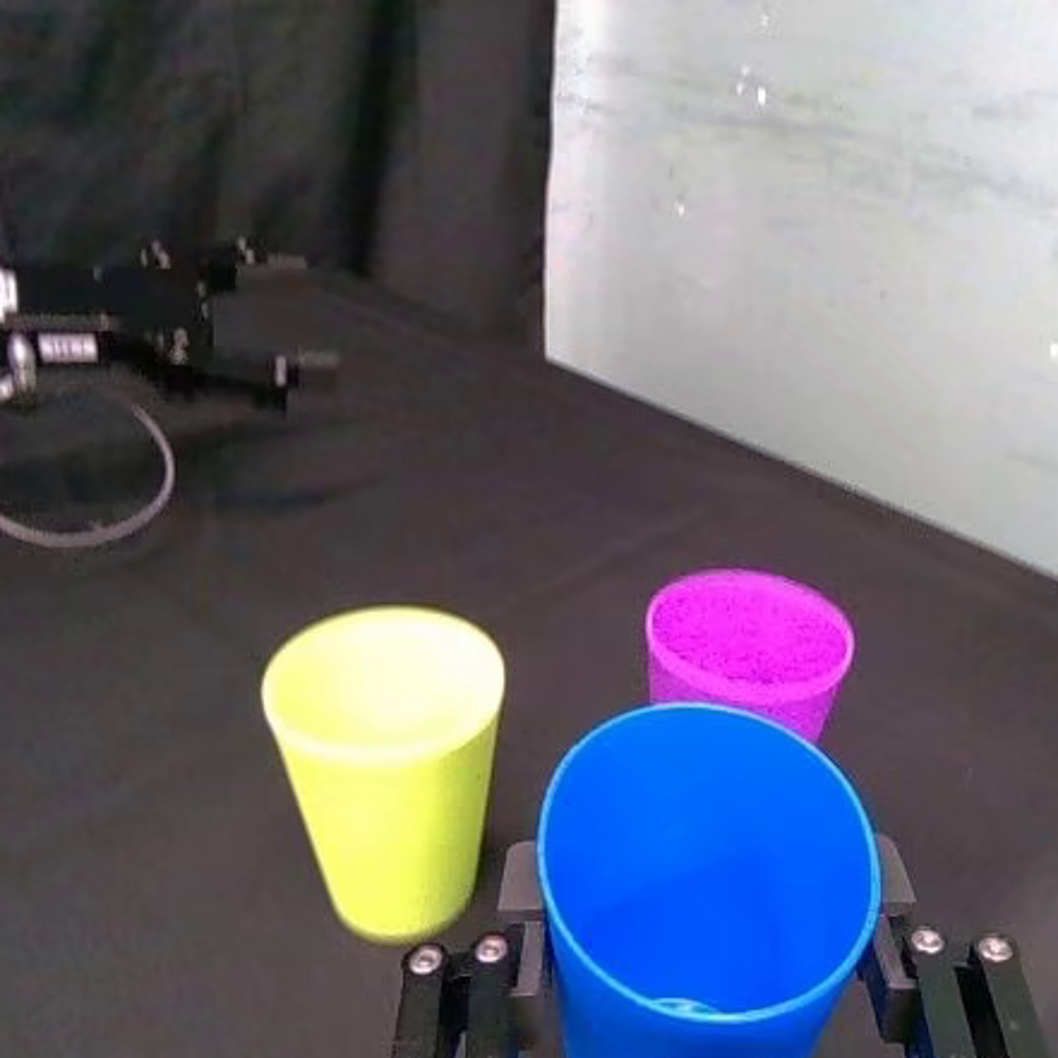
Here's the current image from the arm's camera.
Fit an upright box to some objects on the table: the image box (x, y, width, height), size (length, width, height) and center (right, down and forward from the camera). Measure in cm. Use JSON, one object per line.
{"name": "yellow cup", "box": [262, 607, 242, 333], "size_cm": [6.3, 6.1, 8.4], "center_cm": [-3.9, 7.6, 27.8]}

